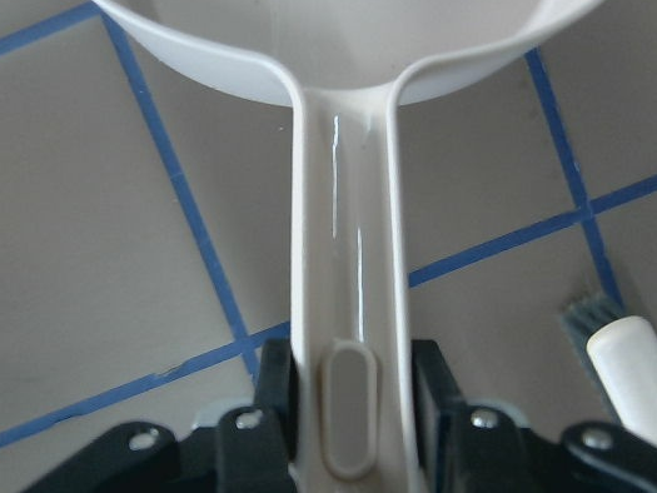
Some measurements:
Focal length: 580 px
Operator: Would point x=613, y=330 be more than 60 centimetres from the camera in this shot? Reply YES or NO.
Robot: NO
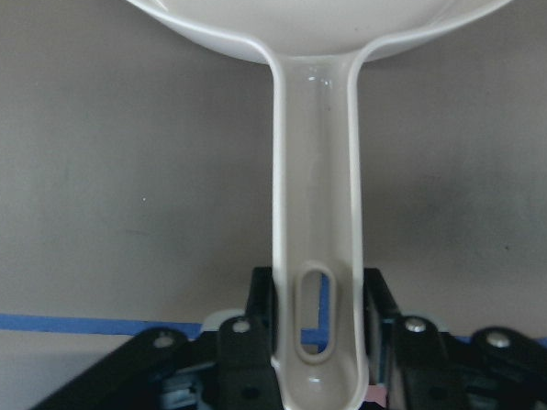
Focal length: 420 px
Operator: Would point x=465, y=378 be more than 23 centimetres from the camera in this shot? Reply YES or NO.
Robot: NO
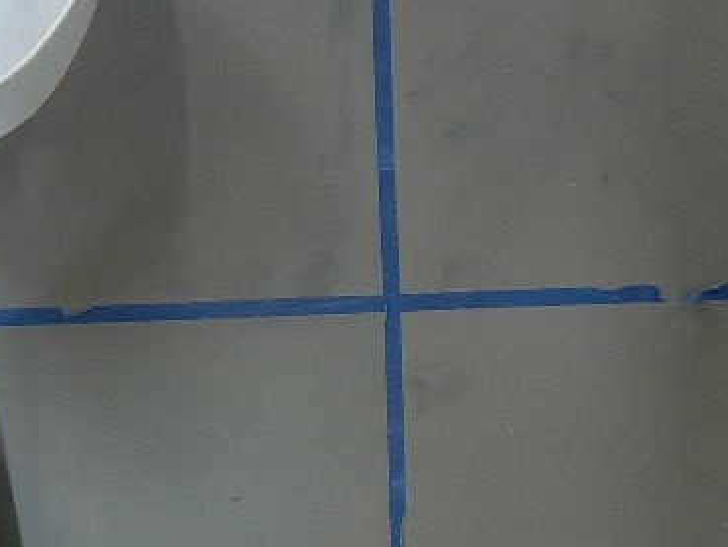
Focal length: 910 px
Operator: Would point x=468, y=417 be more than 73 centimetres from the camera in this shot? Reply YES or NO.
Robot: NO
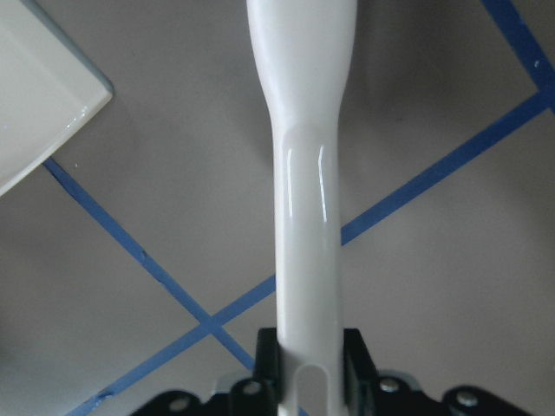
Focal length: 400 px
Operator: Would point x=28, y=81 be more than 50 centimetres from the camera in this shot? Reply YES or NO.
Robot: NO
